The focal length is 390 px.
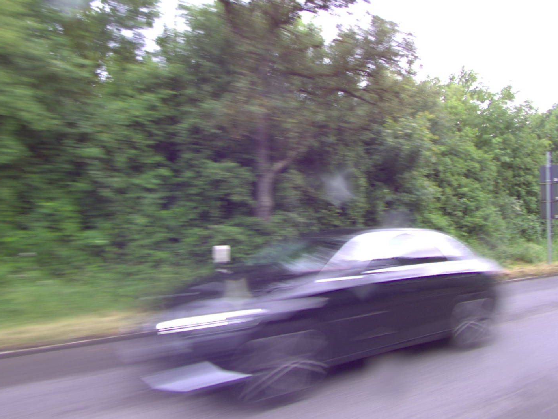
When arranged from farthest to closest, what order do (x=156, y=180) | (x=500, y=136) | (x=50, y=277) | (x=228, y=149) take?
(x=500, y=136) > (x=228, y=149) > (x=156, y=180) > (x=50, y=277)

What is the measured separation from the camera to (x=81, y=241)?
7.87m

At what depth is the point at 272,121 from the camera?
383 inches

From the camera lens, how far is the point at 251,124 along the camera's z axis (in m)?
9.52

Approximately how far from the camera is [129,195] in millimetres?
9066

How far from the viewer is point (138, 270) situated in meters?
8.32

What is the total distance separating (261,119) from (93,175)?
14.2 ft

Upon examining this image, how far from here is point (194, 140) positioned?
34.3ft

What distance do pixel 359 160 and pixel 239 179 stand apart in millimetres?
5945

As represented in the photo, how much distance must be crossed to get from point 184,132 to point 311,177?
5.43 m

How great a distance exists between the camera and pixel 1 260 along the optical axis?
23.6ft

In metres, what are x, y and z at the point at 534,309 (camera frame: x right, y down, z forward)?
(4.33, 1.63, 7.05)

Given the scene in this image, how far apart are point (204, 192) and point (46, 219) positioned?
12.1 feet

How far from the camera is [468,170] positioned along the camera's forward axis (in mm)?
18646

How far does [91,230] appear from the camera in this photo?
8.12m

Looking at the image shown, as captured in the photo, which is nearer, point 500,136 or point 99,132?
point 99,132

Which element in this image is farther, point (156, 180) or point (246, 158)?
point (246, 158)

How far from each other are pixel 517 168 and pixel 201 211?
1808 centimetres

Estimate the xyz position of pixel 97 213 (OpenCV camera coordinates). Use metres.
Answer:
(-4.29, 0.09, 8.81)

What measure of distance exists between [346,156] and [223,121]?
17.4 ft

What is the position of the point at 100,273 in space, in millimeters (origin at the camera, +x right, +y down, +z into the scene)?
(-3732, 1282, 7795)

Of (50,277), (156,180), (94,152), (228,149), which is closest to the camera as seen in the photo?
(50,277)

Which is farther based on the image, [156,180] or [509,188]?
[509,188]
